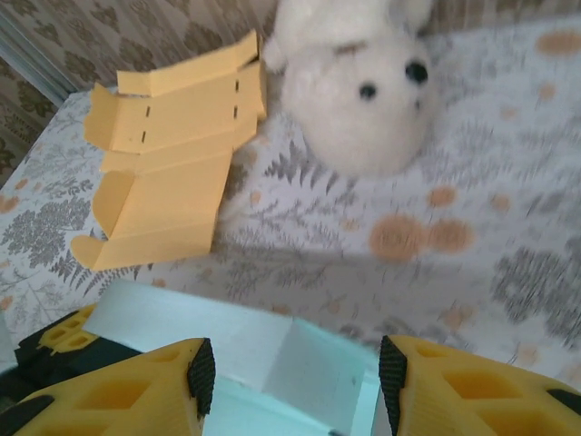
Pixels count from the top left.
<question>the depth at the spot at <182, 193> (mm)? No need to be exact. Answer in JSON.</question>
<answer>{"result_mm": 413}</answer>
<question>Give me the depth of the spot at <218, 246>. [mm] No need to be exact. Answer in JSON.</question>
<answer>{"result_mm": 361}</answer>
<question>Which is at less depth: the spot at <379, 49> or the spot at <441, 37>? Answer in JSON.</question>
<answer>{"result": "spot at <379, 49>"}</answer>
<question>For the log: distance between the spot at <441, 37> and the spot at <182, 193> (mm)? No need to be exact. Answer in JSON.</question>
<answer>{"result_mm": 354}</answer>
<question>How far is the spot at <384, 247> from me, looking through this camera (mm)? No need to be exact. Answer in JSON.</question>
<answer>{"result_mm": 301}</answer>
